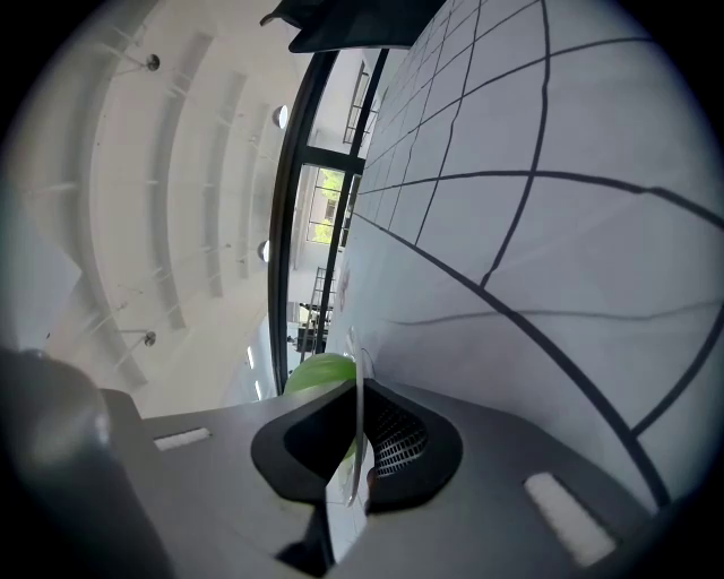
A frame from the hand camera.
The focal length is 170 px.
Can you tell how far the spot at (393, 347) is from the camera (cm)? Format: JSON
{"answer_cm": 14.0}
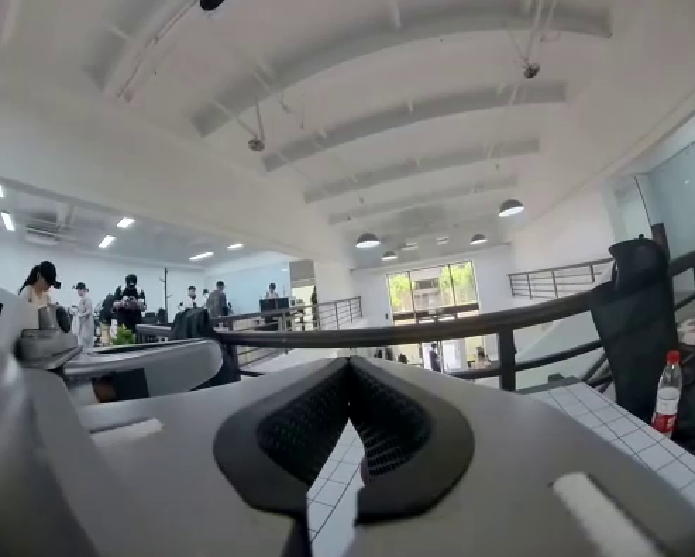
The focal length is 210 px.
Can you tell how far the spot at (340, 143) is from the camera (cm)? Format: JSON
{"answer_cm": 300.9}
